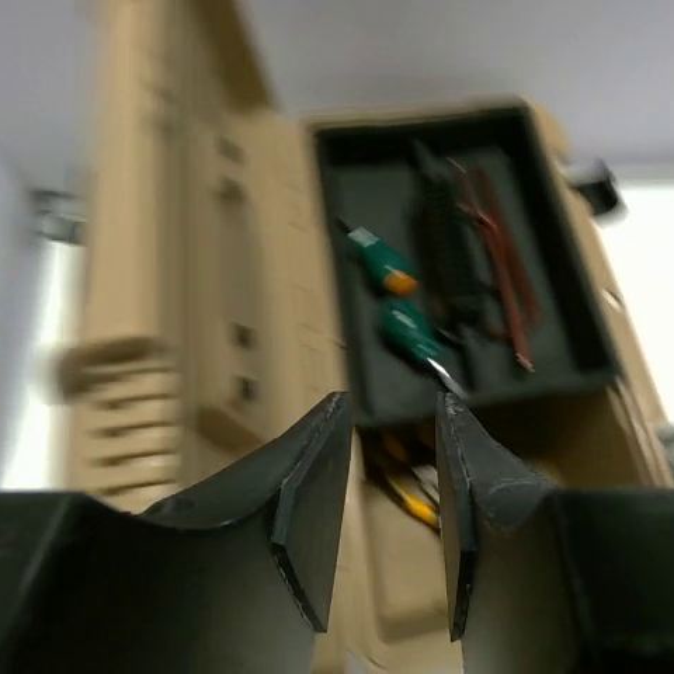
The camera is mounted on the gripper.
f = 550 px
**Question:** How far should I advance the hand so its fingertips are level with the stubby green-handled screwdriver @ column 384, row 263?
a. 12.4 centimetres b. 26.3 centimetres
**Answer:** b. 26.3 centimetres

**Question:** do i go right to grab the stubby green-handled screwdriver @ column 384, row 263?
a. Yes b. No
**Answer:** b. No

